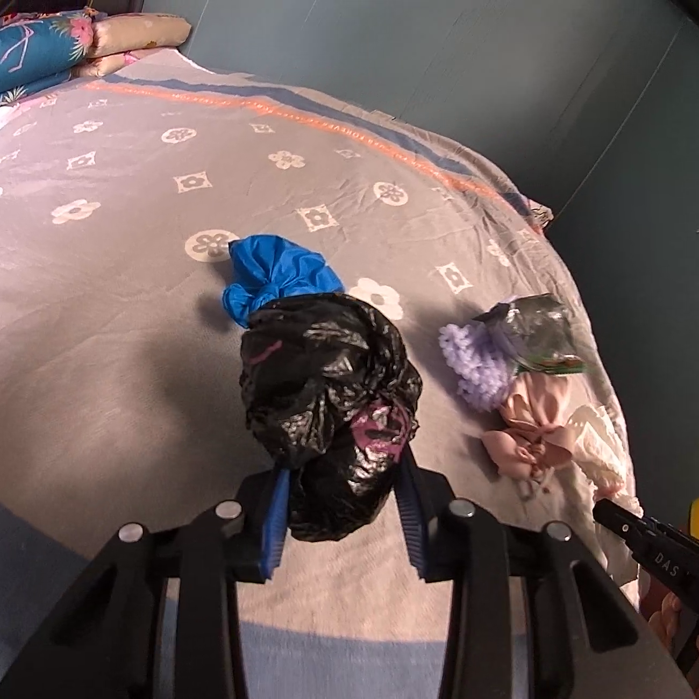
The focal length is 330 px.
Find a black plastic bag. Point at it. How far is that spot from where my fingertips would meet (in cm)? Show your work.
Where the fingertips would meet: at (341, 451), depth ≈ 13.1 cm
Black plastic bag: at (329, 382), depth ≈ 9.1 cm
Ahead = object depth − fingertip depth = 9.1 − 13.1 = -4.0 cm
Right of the fingertips ≈ -0.3 cm
Down from the fingertips ≈ -3.0 cm
Straight-line distance = √(ahead² + right² + down²) = √((-4.0)² + (-0.3)² + (-3.0)²) = 5.0 cm
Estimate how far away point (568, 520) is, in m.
0.189
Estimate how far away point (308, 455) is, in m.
0.090
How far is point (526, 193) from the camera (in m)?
1.228
